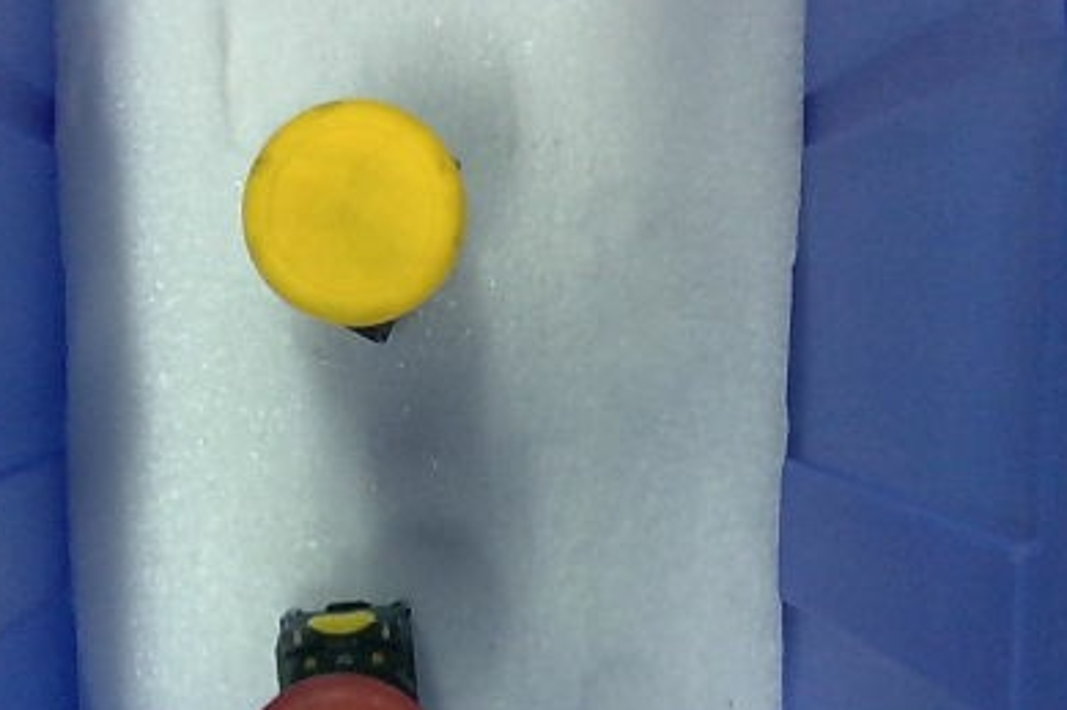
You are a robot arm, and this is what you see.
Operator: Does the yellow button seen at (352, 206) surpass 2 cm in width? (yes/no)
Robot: yes
